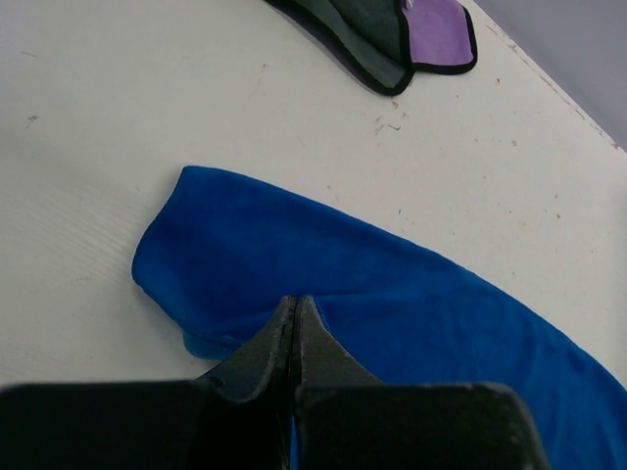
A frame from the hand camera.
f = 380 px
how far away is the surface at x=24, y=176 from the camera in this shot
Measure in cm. 24.5
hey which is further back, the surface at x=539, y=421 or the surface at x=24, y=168 surface at x=539, y=421
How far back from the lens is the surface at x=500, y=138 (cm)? 46.4
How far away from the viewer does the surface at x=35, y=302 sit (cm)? 23.2
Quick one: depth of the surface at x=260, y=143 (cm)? 32.3
